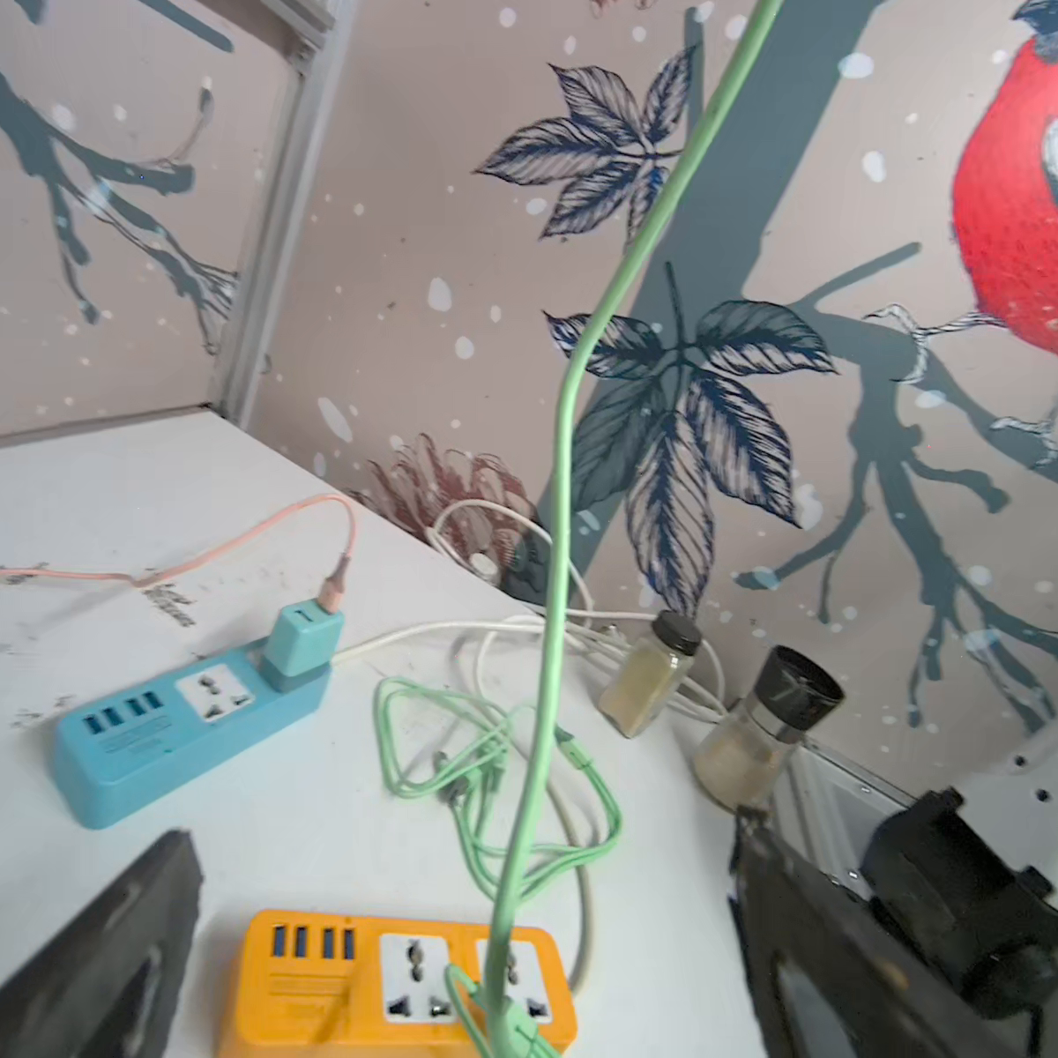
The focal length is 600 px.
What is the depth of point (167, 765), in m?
0.309
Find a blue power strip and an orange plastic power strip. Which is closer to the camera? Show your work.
Blue power strip: at (168, 729), depth ≈ 31.9 cm
Orange plastic power strip: at (316, 1001), depth ≈ 24.6 cm
Comparison: 24.6 < 31.9
Closer: orange plastic power strip
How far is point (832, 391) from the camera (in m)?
0.568
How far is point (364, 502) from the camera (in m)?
0.790
